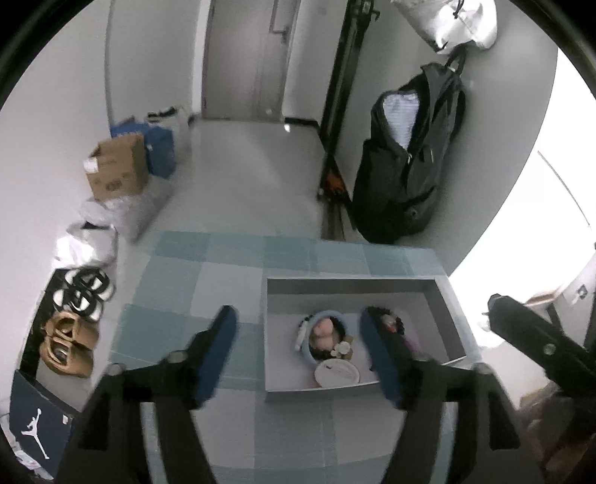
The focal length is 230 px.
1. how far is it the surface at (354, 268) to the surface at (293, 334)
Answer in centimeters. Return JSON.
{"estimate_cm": 13.0}
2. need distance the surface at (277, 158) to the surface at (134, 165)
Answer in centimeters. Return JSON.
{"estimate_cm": 98.2}
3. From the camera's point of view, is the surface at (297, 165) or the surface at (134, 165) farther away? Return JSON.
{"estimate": "surface at (297, 165)"}
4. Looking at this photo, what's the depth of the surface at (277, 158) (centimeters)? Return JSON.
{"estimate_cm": 152.4}
